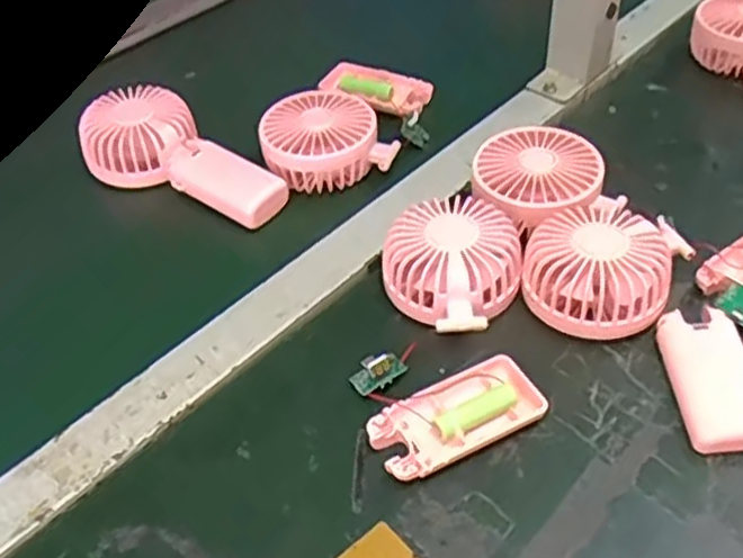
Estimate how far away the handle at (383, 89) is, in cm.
67.3
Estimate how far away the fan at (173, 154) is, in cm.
58.9
